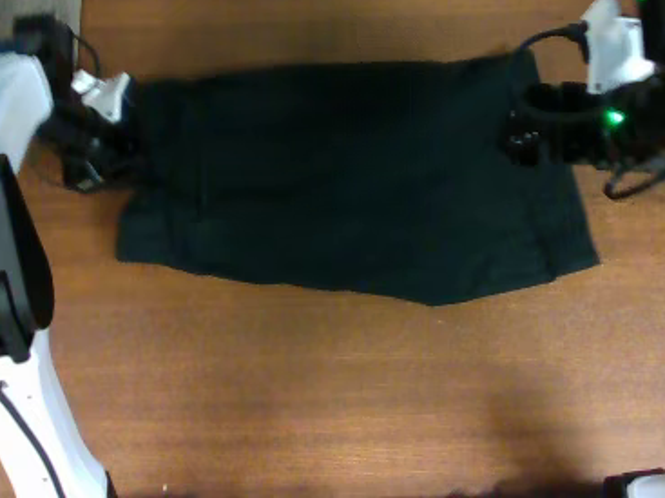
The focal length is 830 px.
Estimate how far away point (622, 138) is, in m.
0.613
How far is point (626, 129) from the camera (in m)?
0.605
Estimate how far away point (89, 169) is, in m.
0.850
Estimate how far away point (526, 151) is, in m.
0.657
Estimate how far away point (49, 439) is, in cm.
61.1
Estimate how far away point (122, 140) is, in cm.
85.9
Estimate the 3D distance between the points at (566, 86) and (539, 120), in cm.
3.4
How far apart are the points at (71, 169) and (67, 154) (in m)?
0.061
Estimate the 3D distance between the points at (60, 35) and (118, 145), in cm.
12.4
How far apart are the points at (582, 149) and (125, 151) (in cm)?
45.7
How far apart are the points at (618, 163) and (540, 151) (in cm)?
6.1
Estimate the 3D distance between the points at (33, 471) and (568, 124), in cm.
48.5
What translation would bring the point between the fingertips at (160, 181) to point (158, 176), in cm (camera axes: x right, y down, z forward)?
0.0, -0.6, -0.9
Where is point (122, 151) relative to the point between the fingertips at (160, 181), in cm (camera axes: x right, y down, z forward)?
-1.9, -3.3, -9.6
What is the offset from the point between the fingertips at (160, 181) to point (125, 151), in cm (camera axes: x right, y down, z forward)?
-1.5, -3.3, -9.8
